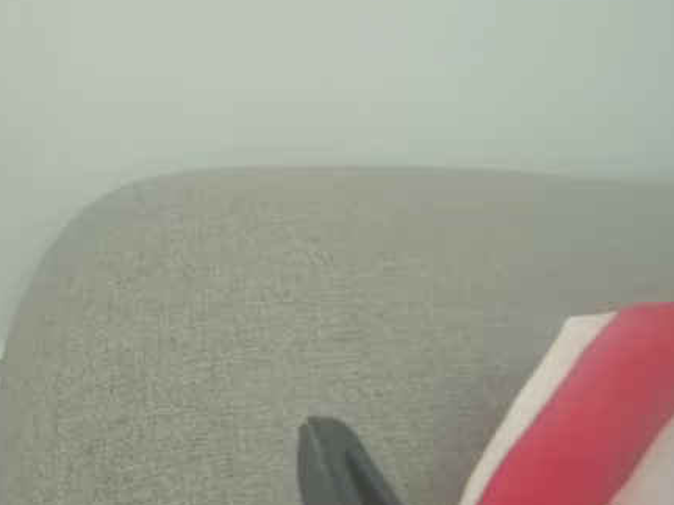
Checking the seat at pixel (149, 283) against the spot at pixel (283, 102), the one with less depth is the seat at pixel (149, 283).
